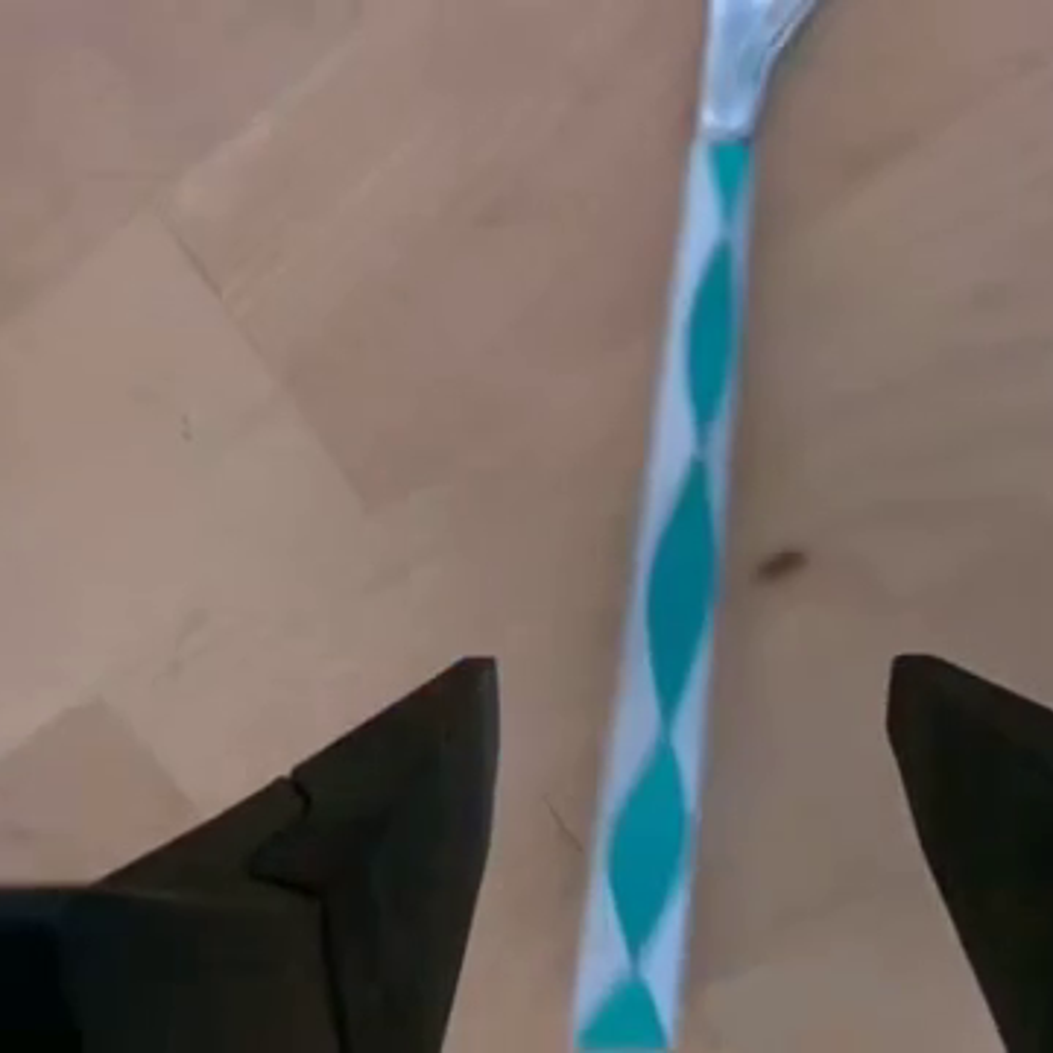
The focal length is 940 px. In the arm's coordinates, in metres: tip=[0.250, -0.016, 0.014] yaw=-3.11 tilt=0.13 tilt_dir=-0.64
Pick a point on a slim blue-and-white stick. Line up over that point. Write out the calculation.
Slim blue-and-white stick: pixel (668, 586)
Going straight down, the gripper lands at: (693, 607)
Gap right in the picture ≈ -0.003 m
Gap up in the picture ≈ 0.003 m
Picture right, in the arm's axes = (cos(yaw), sin(yaw)) = (cos(-3.11), sin(-3.11)) = (-1.000, -0.032)
Picture up, in the arm's axes = (-sin(yaw), cos(yaw)) = (0.032, -1.000)
Move = gap right × picture right + gap up × picture up = -0.003 × (-1.000, -0.032) + 0.003 × (0.032, -1.000) = (0.003, -0.003) m
Goal = tip + move = (0.250, -0.016) + (0.003, -0.003) = (0.253, -0.019) m
Distance to move = √(0.003² + (-0.003)²) = 0.004 m
Already lined up (within 0.02 m)? 0.004 < 0.02, so yes
